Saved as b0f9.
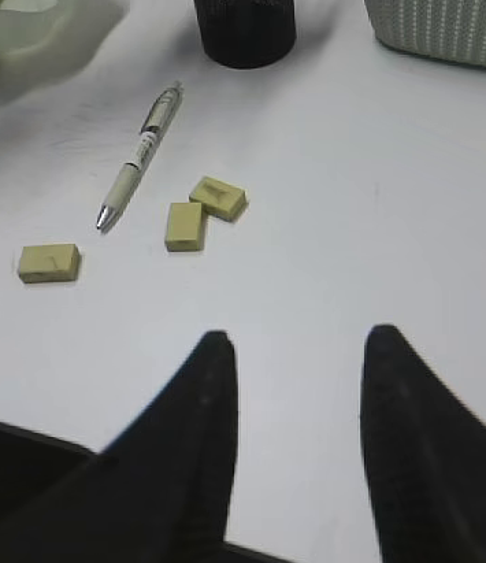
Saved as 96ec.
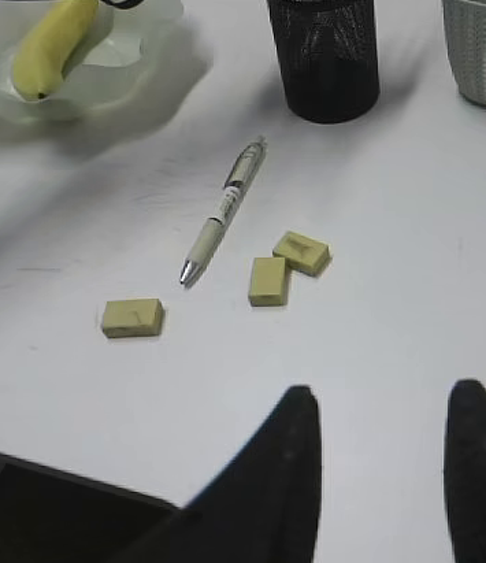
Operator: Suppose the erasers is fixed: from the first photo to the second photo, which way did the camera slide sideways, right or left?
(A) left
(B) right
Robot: A
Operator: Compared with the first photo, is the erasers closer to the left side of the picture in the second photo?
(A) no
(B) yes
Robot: A
